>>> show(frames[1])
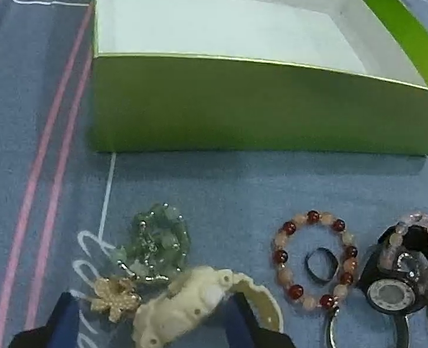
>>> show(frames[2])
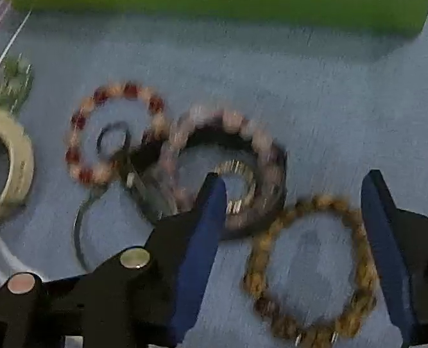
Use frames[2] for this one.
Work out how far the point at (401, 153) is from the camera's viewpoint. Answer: The camera is 167 millimetres from the point at (401, 153).
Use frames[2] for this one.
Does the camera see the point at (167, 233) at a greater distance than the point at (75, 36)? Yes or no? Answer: no
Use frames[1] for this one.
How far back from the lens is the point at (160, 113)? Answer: 183 millimetres.
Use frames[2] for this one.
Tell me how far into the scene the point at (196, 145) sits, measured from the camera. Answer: The camera is 187 millimetres from the point at (196, 145).
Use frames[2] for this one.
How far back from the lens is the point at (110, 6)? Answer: I'd say 217 millimetres.
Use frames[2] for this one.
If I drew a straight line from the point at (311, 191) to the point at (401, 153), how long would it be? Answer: 46 millimetres
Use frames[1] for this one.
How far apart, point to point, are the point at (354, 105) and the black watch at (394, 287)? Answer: They're about 106 millimetres apart.
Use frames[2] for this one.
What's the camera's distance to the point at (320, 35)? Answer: Approximately 191 millimetres.
